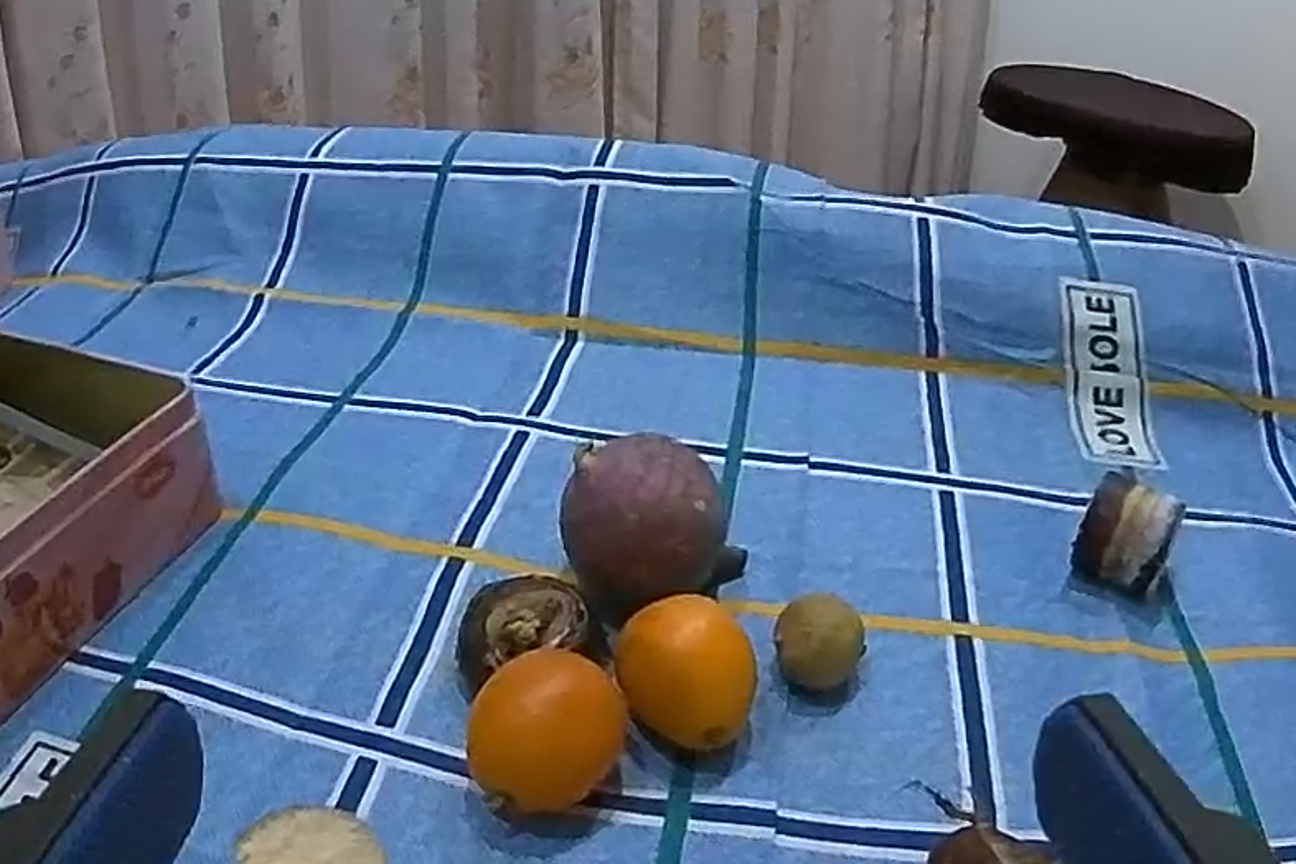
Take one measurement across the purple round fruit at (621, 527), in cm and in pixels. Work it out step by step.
Real size ≈ 4.6 cm
Endpoints: (563, 548), (719, 493)
Apparent size = √((719 − 563)² + (548 − 493)²) = 165 px
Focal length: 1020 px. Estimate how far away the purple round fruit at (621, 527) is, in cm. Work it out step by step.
Distance = focal length × real size ÷ apparent size = 1020 × 4.6 ÷ 165 = 28.4 cm
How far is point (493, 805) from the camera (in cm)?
22.8
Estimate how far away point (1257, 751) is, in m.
0.231
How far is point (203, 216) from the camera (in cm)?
50.3
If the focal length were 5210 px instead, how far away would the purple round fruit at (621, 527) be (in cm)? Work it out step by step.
Distance = focal length × real size ÷ apparent size = 5210 × 4.6 ÷ 165 = 145.2 cm
